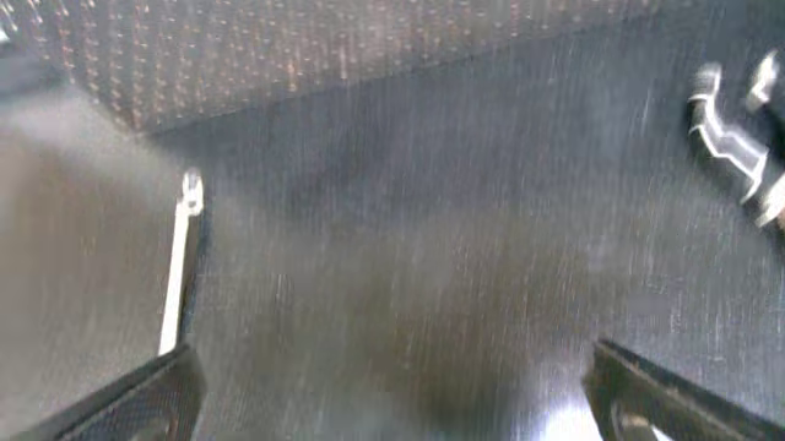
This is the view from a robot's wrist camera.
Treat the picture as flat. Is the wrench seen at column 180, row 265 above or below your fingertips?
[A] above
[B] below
[A]

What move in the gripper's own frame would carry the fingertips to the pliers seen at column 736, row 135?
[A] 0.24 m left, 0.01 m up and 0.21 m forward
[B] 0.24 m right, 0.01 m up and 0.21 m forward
[B]

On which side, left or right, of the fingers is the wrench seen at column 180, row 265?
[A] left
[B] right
[A]

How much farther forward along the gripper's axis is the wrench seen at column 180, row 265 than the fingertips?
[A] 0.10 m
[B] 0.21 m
[B]

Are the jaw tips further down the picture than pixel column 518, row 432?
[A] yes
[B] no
[B]

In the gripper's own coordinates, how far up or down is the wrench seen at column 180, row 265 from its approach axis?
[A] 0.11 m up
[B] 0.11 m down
[B]

